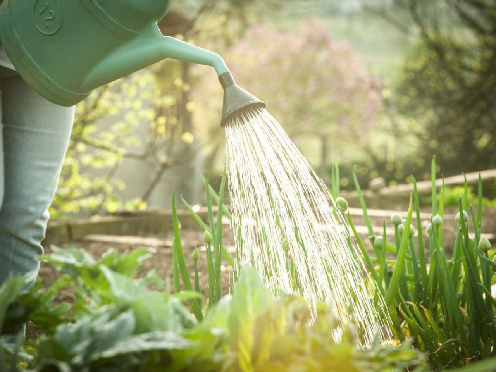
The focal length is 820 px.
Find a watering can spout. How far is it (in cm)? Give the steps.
Location: (148, 56)
Opposite edges: (88, 73), (218, 54)
Size in the image = sqrt((218 - 88)**2 + (73 - 54)**2) = 131 px
Actual size ~ 29.0 cm
Depth = focal length * actual size / size in the image = 820 * 29.0 / 131 = 181.5 cm
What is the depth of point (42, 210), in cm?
195.6
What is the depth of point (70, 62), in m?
1.797
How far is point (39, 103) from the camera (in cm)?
194.6
